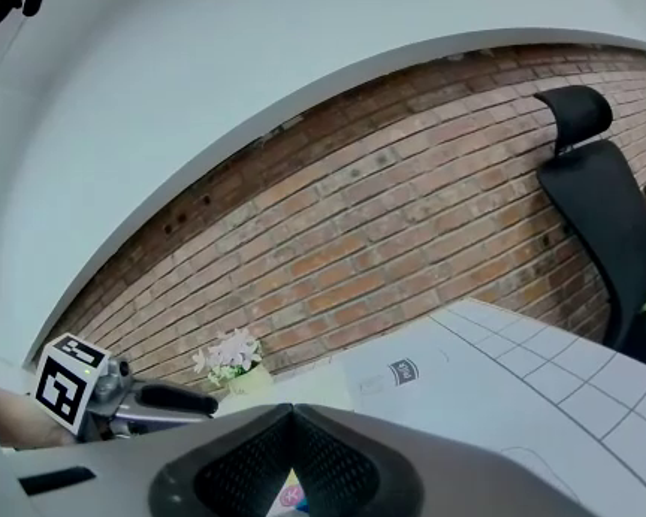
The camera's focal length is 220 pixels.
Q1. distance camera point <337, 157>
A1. approx. 66.2 centimeters

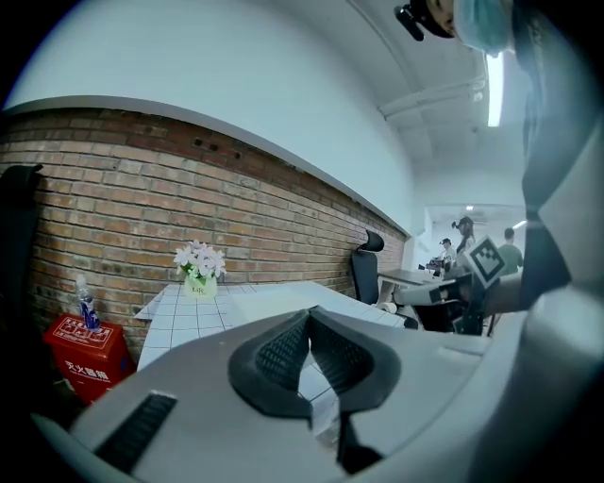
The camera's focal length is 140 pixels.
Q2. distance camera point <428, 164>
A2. approx. 222.2 centimeters

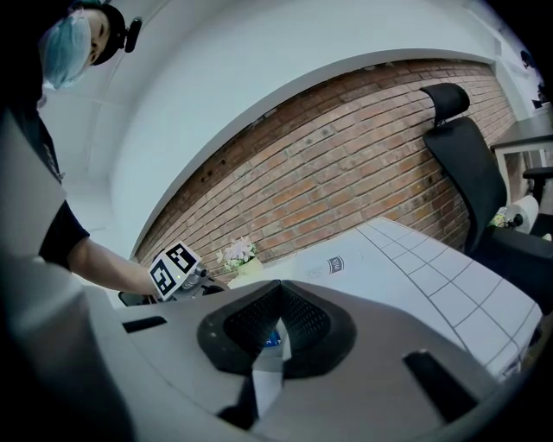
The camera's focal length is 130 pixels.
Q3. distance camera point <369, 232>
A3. approx. 43.4 centimeters

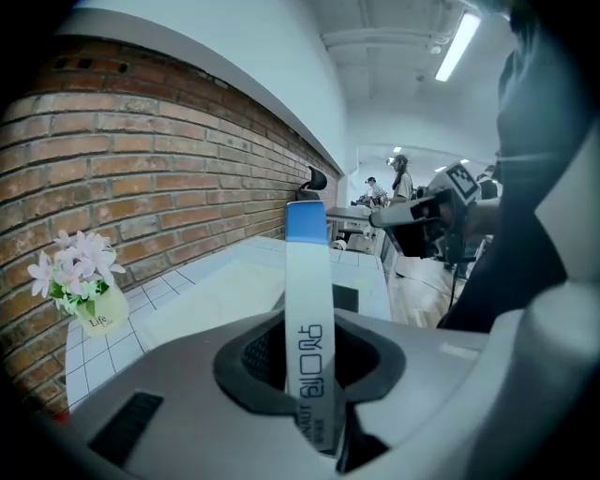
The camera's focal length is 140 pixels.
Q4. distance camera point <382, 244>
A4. approx. 185.5 centimeters

